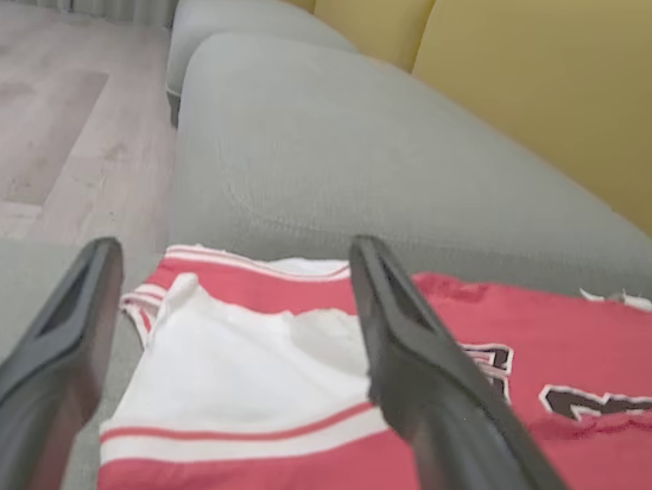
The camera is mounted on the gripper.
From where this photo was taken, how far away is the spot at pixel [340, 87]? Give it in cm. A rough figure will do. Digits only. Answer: 99
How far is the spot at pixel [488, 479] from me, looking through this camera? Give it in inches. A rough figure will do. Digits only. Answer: 3
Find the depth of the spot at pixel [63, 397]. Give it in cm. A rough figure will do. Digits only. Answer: 7
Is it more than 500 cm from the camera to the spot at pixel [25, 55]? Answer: No
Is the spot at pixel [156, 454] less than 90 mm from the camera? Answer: No
